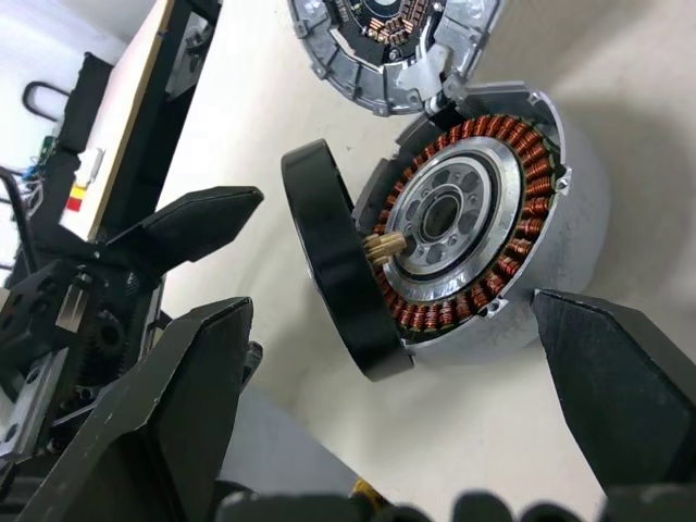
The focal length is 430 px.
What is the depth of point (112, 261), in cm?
17.8
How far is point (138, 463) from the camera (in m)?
0.059
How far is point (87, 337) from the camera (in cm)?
15.8
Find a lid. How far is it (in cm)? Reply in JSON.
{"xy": [320, 201], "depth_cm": 11.9}
